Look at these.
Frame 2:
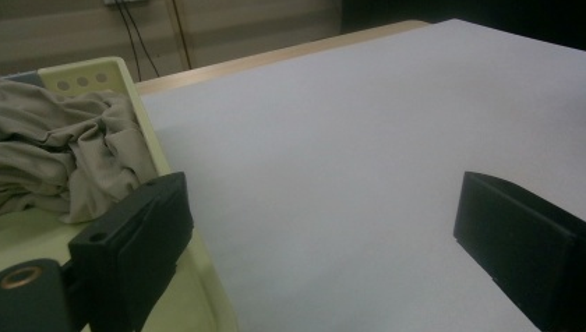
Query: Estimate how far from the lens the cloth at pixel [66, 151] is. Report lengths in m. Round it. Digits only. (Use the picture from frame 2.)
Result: 0.21
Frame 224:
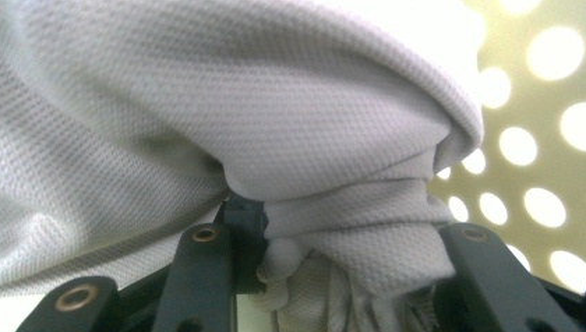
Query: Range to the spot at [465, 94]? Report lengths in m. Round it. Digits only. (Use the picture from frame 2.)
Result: 0.38
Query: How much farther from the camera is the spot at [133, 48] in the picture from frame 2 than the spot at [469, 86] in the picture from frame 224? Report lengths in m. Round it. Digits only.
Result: 1.22
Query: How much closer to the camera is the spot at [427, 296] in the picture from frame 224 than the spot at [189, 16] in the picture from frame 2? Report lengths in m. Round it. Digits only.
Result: 1.30
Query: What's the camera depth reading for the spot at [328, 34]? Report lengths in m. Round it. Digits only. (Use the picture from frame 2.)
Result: 1.82
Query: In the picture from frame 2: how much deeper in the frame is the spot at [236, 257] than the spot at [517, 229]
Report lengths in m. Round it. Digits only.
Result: 0.14
